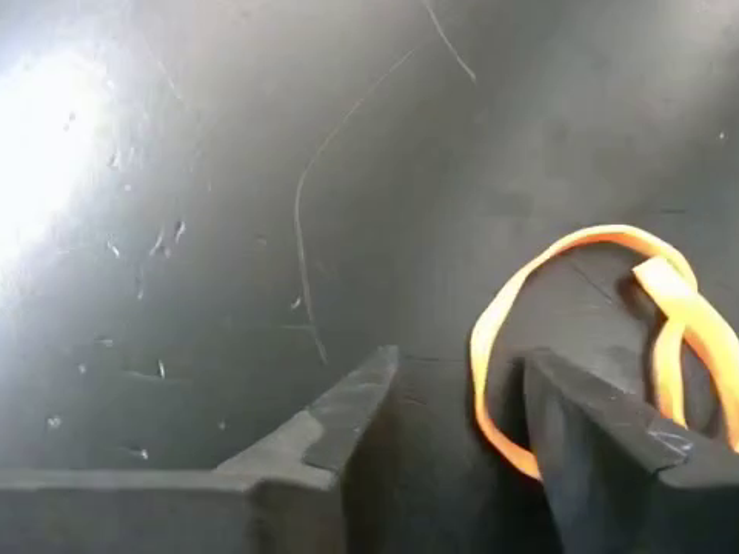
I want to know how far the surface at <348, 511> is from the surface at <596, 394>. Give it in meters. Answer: Around 0.043 m.
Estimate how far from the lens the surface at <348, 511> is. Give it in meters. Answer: Around 0.061 m.
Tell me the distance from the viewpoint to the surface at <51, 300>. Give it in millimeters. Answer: Around 119 mm.
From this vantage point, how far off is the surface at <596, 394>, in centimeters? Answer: Around 7.7 cm.
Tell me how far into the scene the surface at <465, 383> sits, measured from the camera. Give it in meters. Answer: Around 0.104 m.
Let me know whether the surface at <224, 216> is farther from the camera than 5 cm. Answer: Yes.
